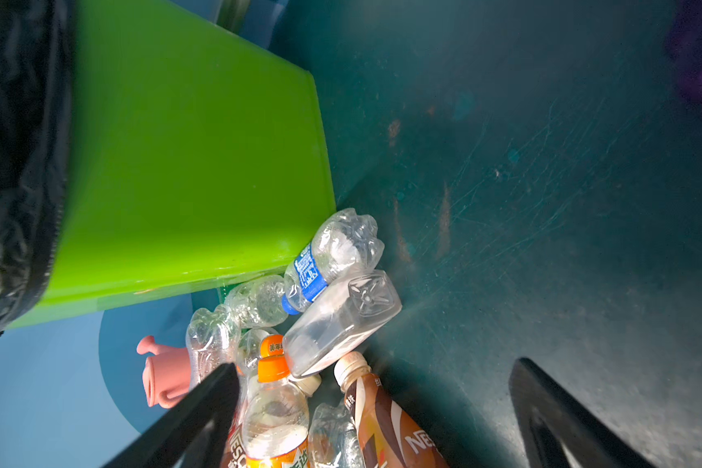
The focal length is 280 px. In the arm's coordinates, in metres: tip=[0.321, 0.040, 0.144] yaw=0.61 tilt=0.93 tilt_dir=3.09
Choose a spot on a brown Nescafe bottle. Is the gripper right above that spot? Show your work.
Brown Nescafe bottle: at (403, 459)
Going straight down, the gripper lands at: (505, 303)
Offset right in the image ≈ -0.056 m
Offset up in the image ≈ -0.103 m
Image right, in the arm's axes = (cos(yaw), sin(yaw)) = (cos(0.61), sin(0.61)) = (0.820, 0.573)
Image up, in the arm's axes = (-sin(yaw), cos(yaw)) = (-0.573, 0.820)
Move = offset right × image right + offset up × image up = -0.056 × (0.820, 0.573) + (-0.103) × (-0.573, 0.820) = (0.013, -0.117) m
Goal = tip + move = (0.321, 0.040) + (0.013, -0.117) = (0.334, -0.077) m
Length of the move = √(0.013² + (-0.117)²) = 0.118 m
Lined up (within 0.02 m)? 0.118 ≥ 0.02, so no
